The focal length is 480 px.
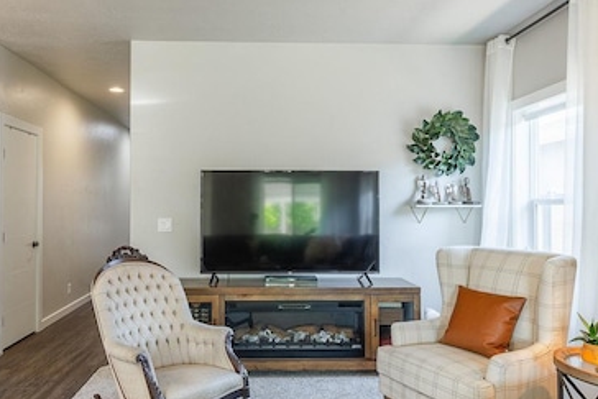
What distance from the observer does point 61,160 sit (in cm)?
524

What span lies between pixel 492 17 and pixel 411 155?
46.5 inches

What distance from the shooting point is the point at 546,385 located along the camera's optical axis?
8.22ft

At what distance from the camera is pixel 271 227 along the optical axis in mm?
3747

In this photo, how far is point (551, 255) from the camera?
2.72 m

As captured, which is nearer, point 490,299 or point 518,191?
point 490,299

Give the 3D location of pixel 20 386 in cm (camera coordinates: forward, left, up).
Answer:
(328, 201, -135)

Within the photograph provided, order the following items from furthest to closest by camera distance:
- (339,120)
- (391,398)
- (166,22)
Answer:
(339,120), (166,22), (391,398)

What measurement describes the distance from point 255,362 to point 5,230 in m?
2.52

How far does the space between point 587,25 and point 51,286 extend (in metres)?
5.20

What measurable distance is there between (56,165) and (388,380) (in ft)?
13.8

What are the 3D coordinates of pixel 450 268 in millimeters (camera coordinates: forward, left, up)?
(3129, -945, -437)

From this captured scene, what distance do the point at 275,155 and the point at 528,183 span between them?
195cm

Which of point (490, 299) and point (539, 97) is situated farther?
point (539, 97)

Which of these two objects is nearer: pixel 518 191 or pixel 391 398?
pixel 391 398

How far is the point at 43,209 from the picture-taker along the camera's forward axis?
4.79 metres

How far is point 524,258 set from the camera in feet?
9.27

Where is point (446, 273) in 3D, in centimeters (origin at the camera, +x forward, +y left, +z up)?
(315, -92, -47)

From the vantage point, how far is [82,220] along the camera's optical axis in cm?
589

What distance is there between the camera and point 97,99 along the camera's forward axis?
5.95 metres

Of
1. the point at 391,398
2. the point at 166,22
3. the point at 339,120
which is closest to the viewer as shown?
the point at 391,398

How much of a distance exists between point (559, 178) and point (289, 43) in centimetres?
228

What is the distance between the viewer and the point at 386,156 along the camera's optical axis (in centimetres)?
417
